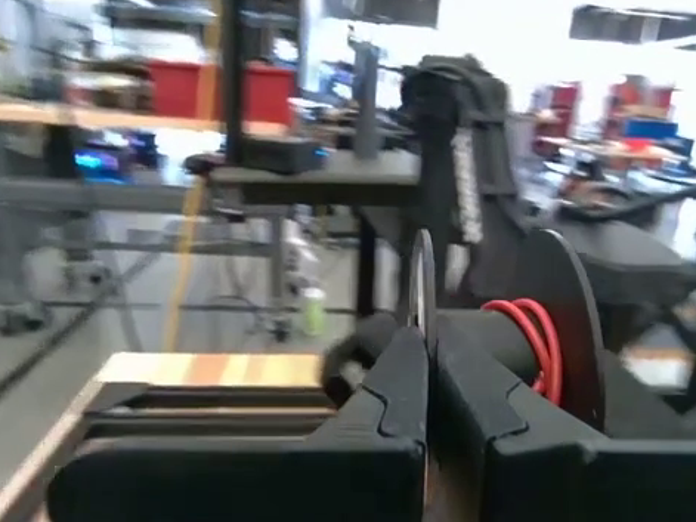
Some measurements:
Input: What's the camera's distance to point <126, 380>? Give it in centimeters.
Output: That's 63.2 centimeters.
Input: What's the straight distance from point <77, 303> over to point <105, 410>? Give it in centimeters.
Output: Looks like 229.7 centimeters.
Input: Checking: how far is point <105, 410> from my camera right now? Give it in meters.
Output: Maybe 0.552 meters.
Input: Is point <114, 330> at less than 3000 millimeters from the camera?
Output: Yes
